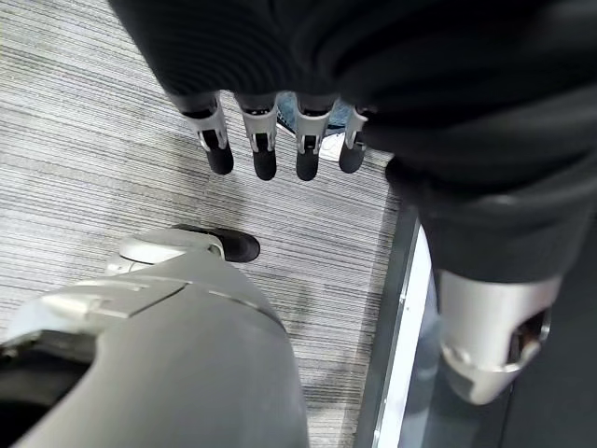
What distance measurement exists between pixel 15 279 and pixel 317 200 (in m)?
0.569

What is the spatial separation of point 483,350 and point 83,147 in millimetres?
657

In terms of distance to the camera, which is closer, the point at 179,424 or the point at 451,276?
the point at 451,276

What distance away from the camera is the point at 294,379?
0.151 metres

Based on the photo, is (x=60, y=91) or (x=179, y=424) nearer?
(x=179, y=424)

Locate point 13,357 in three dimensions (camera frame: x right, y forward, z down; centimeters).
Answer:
(-10.1, 10.1, 4.2)

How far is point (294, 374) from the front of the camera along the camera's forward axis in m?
0.154

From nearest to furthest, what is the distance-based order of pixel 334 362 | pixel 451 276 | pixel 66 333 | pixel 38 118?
1. pixel 451 276
2. pixel 66 333
3. pixel 38 118
4. pixel 334 362

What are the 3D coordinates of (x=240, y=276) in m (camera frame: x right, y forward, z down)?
(-0.049, 0.222, 0.028)

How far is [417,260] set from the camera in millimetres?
574

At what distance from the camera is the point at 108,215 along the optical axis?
1.755 ft

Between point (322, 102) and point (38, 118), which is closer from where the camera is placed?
point (322, 102)

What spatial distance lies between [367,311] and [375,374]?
0.454 ft

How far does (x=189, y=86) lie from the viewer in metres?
0.084

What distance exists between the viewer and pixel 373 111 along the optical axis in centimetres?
6.3

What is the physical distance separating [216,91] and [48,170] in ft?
1.938

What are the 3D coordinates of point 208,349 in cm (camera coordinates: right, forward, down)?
(-3.7, 11.4, 4.3)

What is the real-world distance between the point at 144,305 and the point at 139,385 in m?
0.051

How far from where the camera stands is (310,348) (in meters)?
0.659

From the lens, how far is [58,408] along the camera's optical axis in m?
0.078

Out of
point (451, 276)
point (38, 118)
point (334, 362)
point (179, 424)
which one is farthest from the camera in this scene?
point (334, 362)

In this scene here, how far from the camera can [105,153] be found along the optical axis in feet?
1.744

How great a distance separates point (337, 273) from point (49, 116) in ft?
2.025
